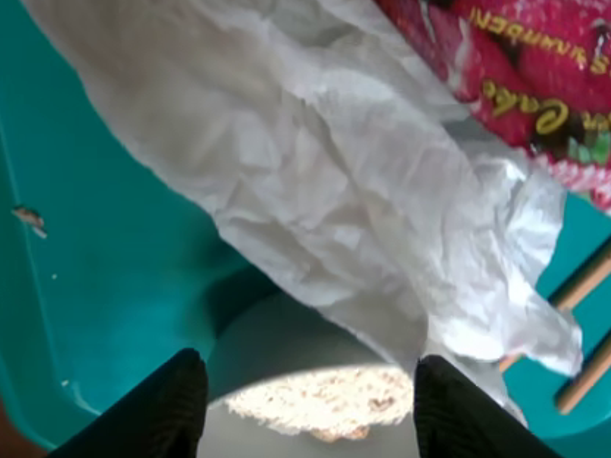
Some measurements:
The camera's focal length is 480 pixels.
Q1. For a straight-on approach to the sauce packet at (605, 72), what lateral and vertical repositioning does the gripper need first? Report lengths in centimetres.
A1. 5.2cm to the right, then 5.7cm up.

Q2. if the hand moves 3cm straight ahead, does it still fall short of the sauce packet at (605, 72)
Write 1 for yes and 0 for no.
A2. 0

